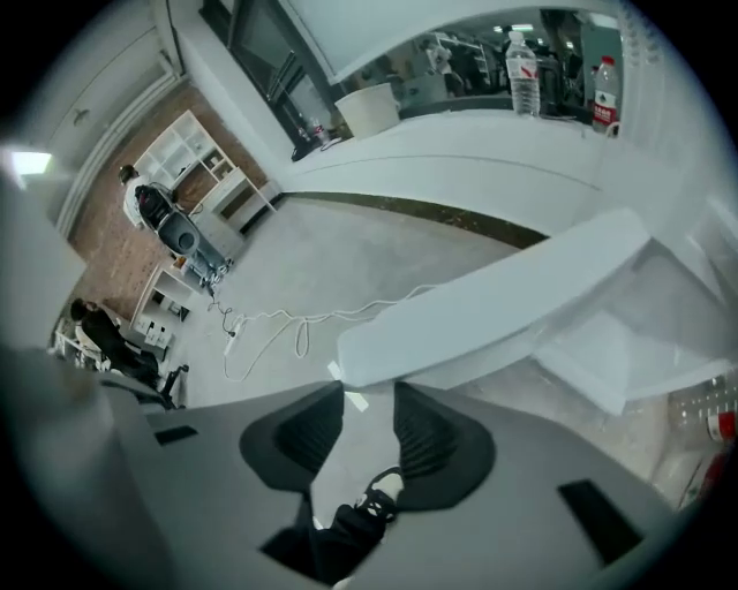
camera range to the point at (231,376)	0.738 m.
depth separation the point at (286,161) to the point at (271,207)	0.582 m.
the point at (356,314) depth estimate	0.615 m.
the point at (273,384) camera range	0.603 m.
